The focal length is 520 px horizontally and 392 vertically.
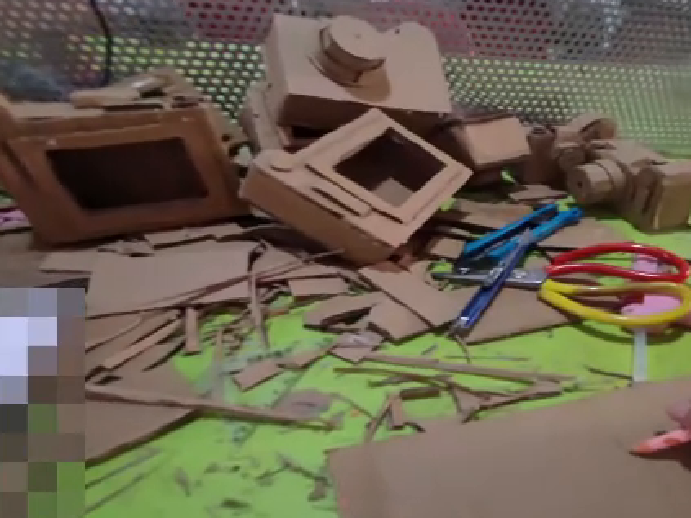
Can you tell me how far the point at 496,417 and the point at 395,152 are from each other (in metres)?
0.30

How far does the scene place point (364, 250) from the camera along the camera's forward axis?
385mm

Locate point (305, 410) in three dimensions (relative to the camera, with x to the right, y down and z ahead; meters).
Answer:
(-0.020, 0.109, 0.288)

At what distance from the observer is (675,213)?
1.427 ft

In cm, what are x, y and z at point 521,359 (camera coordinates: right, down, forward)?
(10.9, 8.3, 30.7)

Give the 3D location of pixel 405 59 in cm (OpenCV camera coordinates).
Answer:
(5.7, -22.5, 48.5)

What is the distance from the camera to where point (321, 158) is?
40.0 centimetres

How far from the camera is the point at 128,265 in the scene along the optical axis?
416mm

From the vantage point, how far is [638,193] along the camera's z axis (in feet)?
1.44

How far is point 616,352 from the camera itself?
0.30 meters

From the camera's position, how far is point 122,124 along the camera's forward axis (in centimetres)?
40.1

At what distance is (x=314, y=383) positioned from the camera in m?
0.31

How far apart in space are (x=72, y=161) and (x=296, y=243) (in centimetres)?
17.3

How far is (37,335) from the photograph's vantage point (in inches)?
14.31

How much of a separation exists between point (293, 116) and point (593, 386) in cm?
36.9
